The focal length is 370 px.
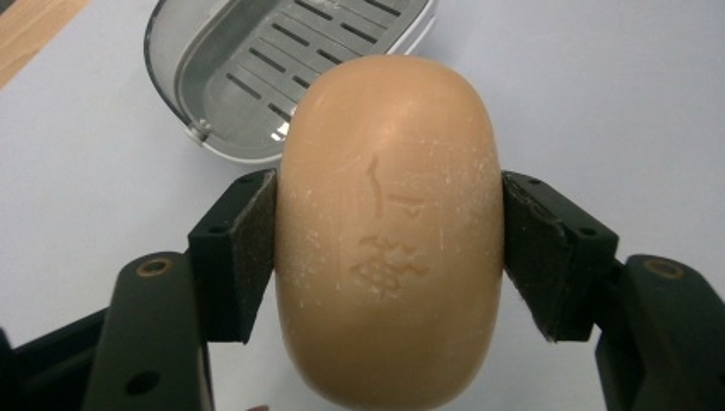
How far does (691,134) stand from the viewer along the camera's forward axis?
0.19m

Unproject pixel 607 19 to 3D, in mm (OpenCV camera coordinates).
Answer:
(135, -102, 203)

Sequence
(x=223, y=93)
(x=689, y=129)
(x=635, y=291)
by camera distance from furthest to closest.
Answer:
(x=689, y=129) → (x=223, y=93) → (x=635, y=291)

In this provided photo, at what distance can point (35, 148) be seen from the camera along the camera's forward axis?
20.4 centimetres

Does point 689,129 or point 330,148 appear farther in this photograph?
point 689,129

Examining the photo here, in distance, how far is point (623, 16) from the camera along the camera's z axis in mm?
203

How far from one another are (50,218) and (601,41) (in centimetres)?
31.2

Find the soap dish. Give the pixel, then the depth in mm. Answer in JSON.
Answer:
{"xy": [231, 71], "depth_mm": 174}

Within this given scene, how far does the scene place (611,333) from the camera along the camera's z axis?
7.0 cm

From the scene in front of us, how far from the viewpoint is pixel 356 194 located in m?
0.08

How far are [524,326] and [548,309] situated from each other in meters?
0.11

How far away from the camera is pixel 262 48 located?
176 millimetres

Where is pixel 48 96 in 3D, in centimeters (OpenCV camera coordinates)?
(-17.8, -6.2, 20.9)

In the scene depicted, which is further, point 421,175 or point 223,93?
point 223,93

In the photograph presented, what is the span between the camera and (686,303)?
2.41 inches

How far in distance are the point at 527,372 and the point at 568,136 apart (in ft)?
0.39

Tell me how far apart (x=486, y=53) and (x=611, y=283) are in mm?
164

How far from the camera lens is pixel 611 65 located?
198 millimetres
